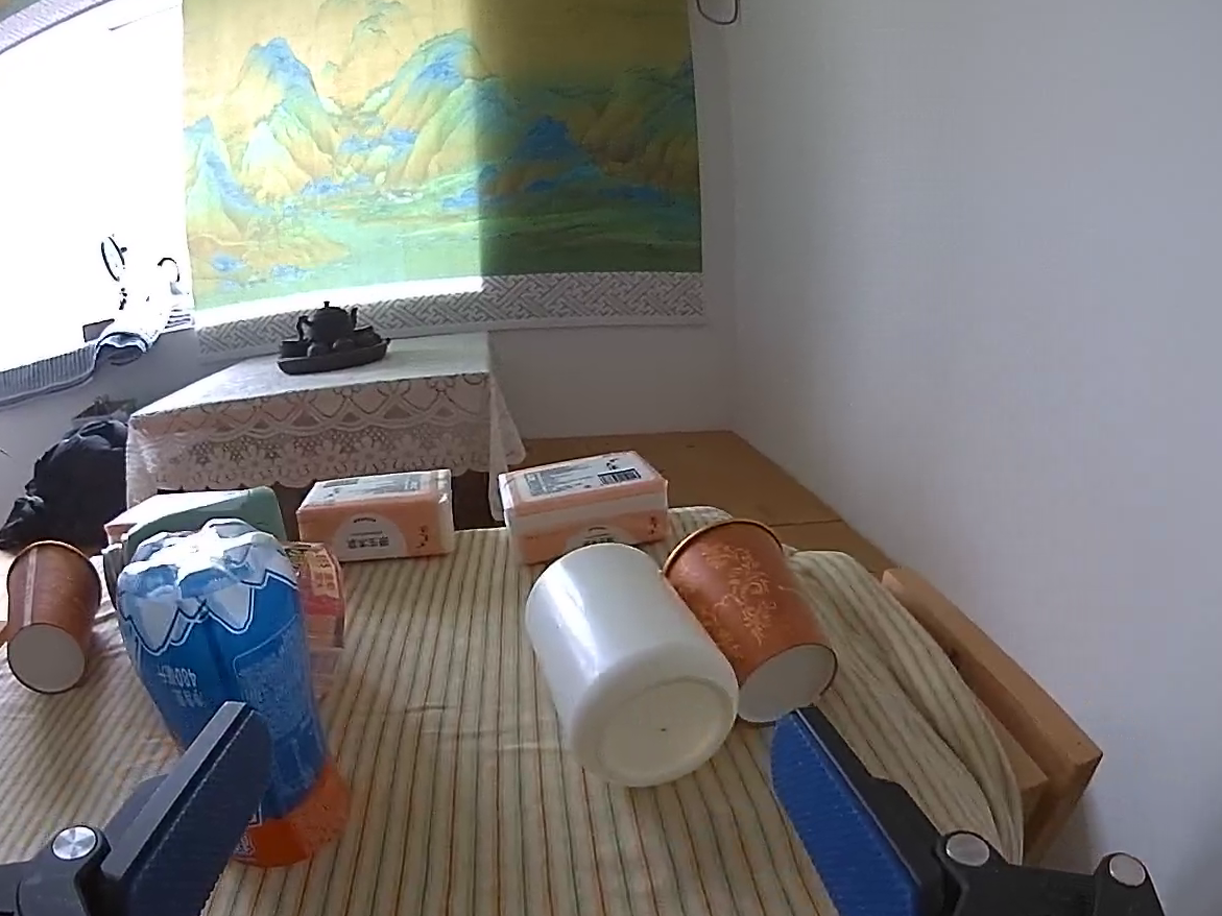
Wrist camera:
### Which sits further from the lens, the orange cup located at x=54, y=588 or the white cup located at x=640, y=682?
the orange cup

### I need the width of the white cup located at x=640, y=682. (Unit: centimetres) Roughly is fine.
7cm

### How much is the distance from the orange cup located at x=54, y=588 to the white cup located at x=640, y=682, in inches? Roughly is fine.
14in

